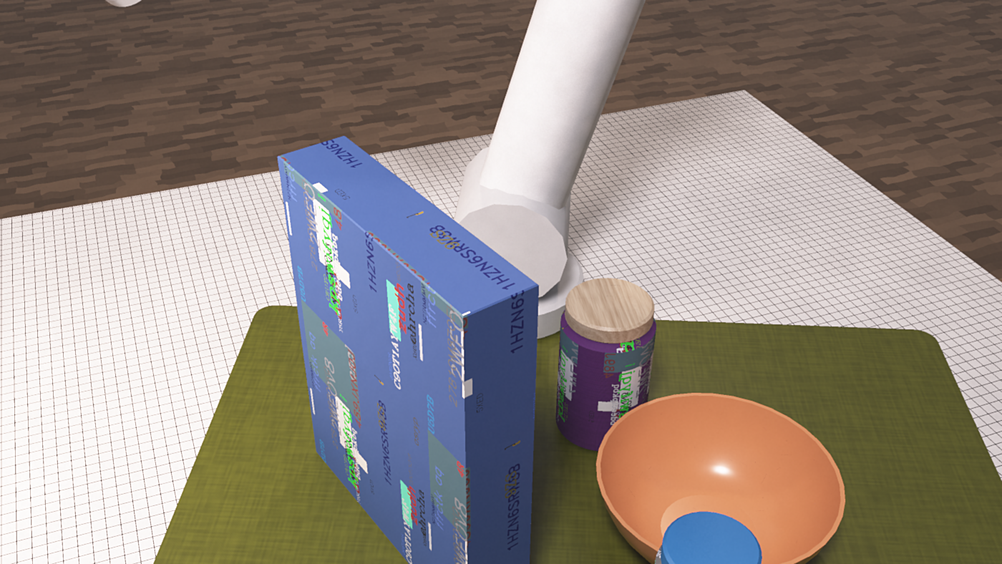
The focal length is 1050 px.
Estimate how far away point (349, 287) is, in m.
0.662
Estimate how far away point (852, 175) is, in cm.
121.7
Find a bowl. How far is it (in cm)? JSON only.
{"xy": [720, 474], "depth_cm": 81.1}
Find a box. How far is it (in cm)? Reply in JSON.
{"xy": [413, 358], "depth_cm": 61.8}
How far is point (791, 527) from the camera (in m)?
0.762
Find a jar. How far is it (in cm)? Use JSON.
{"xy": [602, 358], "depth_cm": 78.3}
